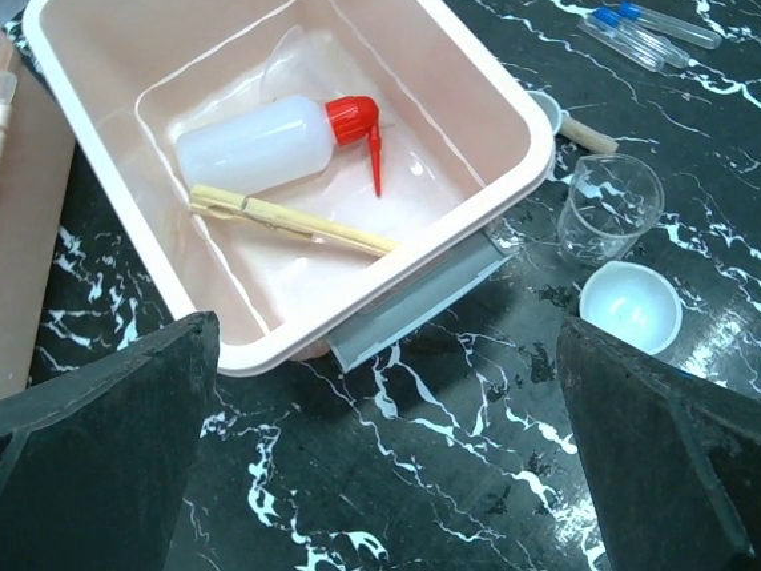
Prompt: Should the camera pan left to bring the white squeeze bottle at [265, 148] to the centre of the shot?
Response: Yes

Prompt: For someone behind the camera facing the same way, is the white squeeze bottle at [265, 148] on their left-hand side?
Response: Yes

